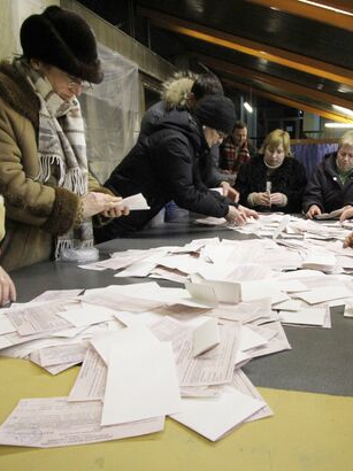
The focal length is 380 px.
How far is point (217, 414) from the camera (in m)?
0.521
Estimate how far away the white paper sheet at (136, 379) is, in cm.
57.6
